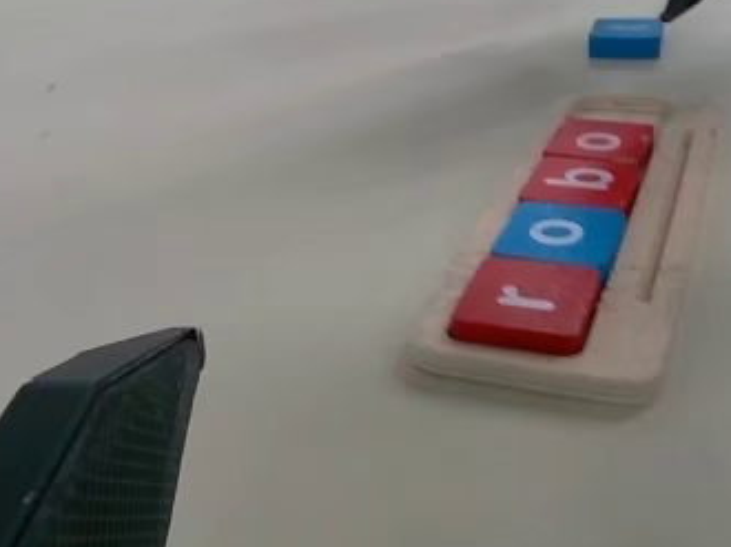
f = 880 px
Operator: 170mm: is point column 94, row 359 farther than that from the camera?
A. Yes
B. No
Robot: B
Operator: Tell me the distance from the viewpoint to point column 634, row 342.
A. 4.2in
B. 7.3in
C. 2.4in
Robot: B
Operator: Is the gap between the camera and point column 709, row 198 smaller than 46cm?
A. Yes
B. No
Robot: A
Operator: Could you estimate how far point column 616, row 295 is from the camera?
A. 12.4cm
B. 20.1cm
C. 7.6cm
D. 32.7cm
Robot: B
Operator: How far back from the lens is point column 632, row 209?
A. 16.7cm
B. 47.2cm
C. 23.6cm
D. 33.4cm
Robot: C
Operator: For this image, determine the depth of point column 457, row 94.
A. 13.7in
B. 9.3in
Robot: A
